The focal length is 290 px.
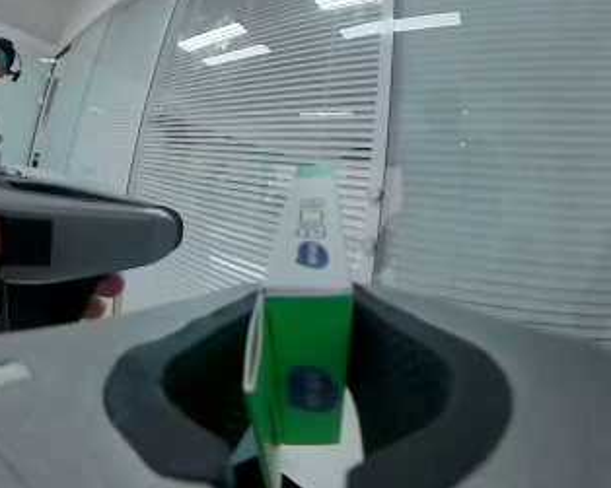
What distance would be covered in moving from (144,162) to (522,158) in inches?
50.77

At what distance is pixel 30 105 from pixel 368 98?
165.27 inches

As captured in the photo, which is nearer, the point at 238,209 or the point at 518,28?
the point at 518,28

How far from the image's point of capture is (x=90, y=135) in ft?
4.978

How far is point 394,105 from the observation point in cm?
56.9

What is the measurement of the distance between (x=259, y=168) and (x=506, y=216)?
0.603 m

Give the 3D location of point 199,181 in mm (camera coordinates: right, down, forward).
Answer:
(-352, -192, 926)

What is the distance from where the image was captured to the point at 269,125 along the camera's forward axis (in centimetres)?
75.4

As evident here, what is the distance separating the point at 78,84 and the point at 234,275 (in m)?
2.277

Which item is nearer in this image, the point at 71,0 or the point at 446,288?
the point at 446,288

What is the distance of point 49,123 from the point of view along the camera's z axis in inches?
89.23

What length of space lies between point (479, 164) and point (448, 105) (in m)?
0.135

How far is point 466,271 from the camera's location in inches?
21.28

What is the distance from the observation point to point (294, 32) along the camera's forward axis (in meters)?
0.682

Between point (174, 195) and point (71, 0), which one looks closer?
point (174, 195)

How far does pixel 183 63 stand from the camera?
966mm

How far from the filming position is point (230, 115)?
832 mm

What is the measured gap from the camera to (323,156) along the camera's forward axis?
675 millimetres

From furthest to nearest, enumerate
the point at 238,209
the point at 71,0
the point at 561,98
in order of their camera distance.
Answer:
1. the point at 71,0
2. the point at 238,209
3. the point at 561,98

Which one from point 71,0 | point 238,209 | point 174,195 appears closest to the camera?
point 238,209

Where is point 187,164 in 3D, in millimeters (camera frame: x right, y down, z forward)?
(-415, -260, 956)

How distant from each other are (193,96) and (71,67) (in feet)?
7.814

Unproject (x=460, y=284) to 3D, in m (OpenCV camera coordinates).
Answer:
(0.292, 0.091, 0.550)
